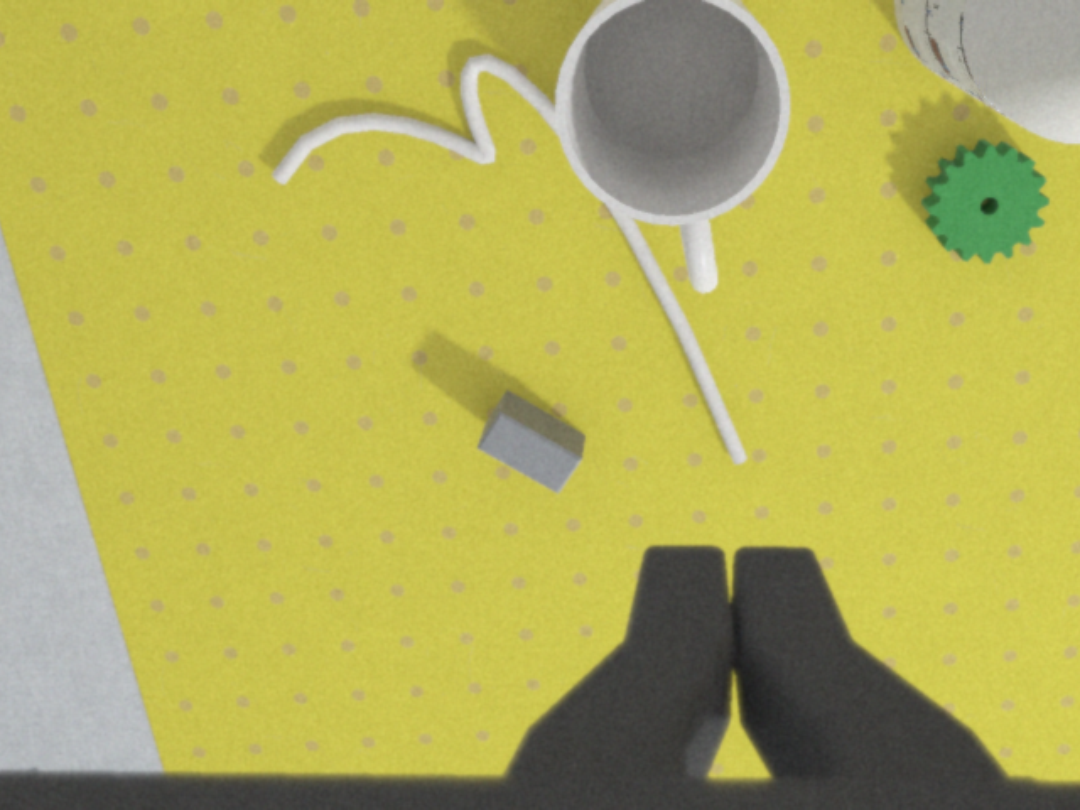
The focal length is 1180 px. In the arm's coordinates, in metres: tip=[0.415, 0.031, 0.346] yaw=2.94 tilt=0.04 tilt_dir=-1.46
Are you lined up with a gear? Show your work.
Gear: at (998, 215)
Where the gripper would land: (683, 106)
Gap right in the image ≈ 0.127 m
Gap up in the image ≈ -0.038 m
Image right, in the arm's axes = (cos(yaw), sin(yaw)) = (cos(2.94), sin(2.94)) = (-0.980, 0.200)
Image up, in the arm's axes = (-sin(yaw), cos(yaw)) = (-0.200, -0.980)
Move = gap right * image right + gap up * image up = 0.127 * (-0.980, 0.200) + (-0.038) * (-0.200, -0.980) = (-0.117, 0.063) m
Goal = tip + move = (0.415, 0.031) + (-0.117, 0.063) = (0.298, 0.094) m
Distance to move = sqrt((-0.117)^2 + 0.063^2) = 0.133 m
Lined up (within 0.02 m)? 0.133 >= 0.02, so no
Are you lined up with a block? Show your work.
Block: at (532, 442)
Where the gripper would land: (683, 106)
Gap right in the image ≈ -0.061 m
Gap up in the image ≈ -0.139 m
Image right, in the arm's axes = (cos(yaw), sin(yaw)) = (cos(2.94), sin(2.94)) = (-0.980, 0.200)
Image up, in the arm's axes = (-sin(yaw), cos(yaw)) = (-0.200, -0.980)
Move = gap right * image right + gap up * image up = -0.061 * (-0.980, 0.200) + (-0.139) * (-0.200, -0.980) = (0.088, 0.124) m
Goal = tip + move = (0.415, 0.031) + (0.088, 0.124) = (0.503, 0.155) m
Distance to move = sqrt(0.088^2 + 0.124^2) = 0.152 m
Lined up (within 0.02 m)? 0.152 >= 0.02, so no
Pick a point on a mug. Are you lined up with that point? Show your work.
Mug: at (674, 113)
Where the gripper would land: (683, 106)
Gap right in the image ≈ -0.004 m
Gap up in the image ≈ -0.003 m
Image right, in the arm's axes = (cos(yaw), sin(yaw)) = (cos(2.94), sin(2.94)) = (-0.980, 0.200)
Image up, in the arm's axes = (-sin(yaw), cos(yaw)) = (-0.200, -0.980)
Move = gap right * image right + gap up * image up = -0.004 * (-0.980, 0.200) + (-0.003) * (-0.200, -0.980) = (0.005, 0.002) m
Goal = tip + move = (0.415, 0.031) + (0.005, 0.002) = (0.420, 0.033) m
Distance to move = sqrt(0.005^2 + 0.002^2) = 0.005 m
Lined up (within 0.02 m)? 0.005 < 0.02, so yes
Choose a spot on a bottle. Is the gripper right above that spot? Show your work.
Bottle: at (1079, 58)
Where the gripper would land: (683, 106)
Gap right in the image ≈ 0.099 m
Gap up in the image ≈ 0.040 m
Image right, in the arm's axes = (cos(yaw), sin(yaw)) = (cos(2.94), sin(2.94)) = (-0.980, 0.200)
Image up, in the arm's axes = (-sin(yaw), cos(yaw)) = (-0.200, -0.980)
Move = gap right * image right + gap up * image up = 0.099 * (-0.980, 0.200) + 0.040 * (-0.200, -0.980) = (-0.105, -0.019) m
Goal = tip + move = (0.415, 0.031) + (-0.105, -0.019) = (0.310, 0.012) m
Distance to move = sqrt((-0.105)^2 + (-0.019)^2) = 0.107 m
Lined up (within 0.02 m)? 0.107 >= 0.02, so no
